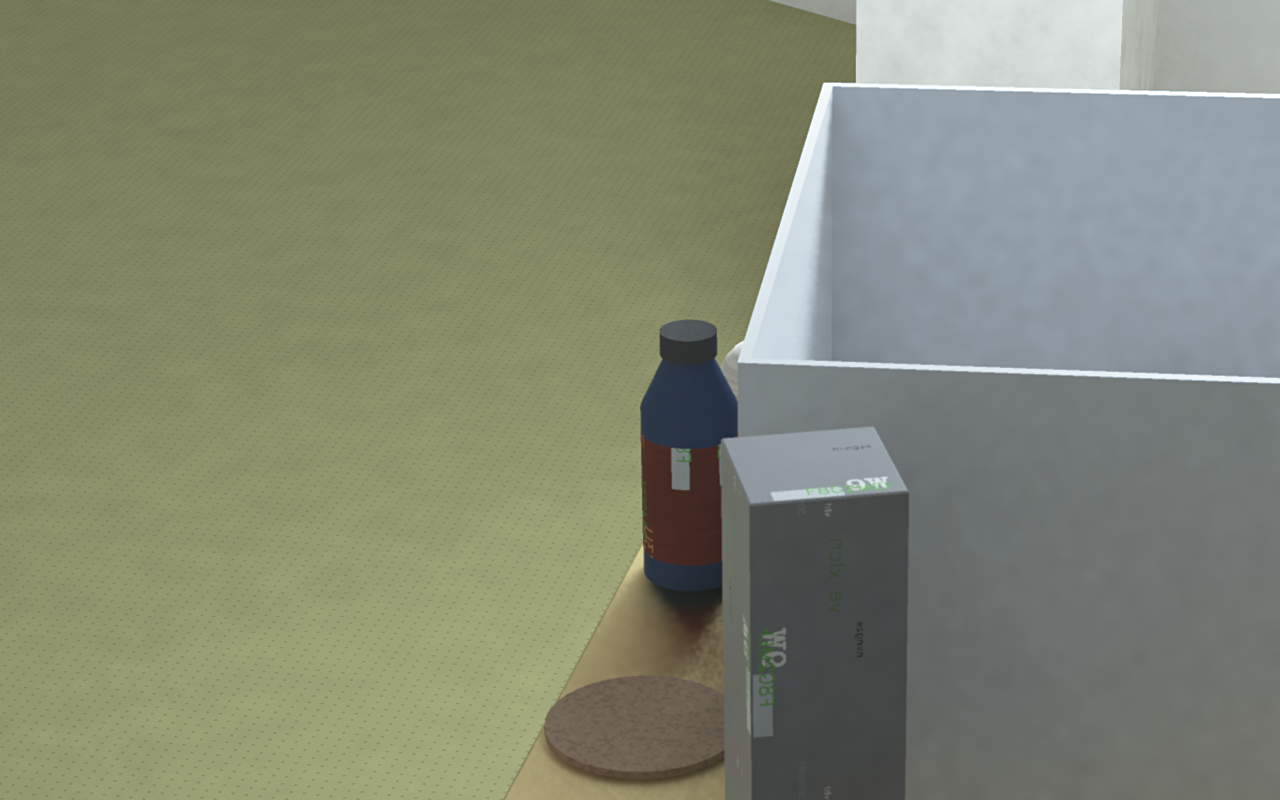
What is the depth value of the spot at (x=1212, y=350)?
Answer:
1.86 metres or so.
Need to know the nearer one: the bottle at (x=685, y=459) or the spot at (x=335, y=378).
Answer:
the bottle at (x=685, y=459)
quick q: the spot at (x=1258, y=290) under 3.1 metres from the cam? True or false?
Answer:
True.
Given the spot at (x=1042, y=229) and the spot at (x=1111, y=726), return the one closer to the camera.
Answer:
I'd say the spot at (x=1111, y=726).
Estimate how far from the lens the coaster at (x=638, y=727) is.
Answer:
Roughly 1.61 metres from the viewpoint.
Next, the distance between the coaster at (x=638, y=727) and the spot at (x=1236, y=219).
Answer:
Best guess: 0.47 metres.
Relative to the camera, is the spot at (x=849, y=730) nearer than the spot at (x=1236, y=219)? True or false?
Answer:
True.
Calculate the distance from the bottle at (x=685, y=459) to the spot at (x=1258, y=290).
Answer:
approx 0.35 metres
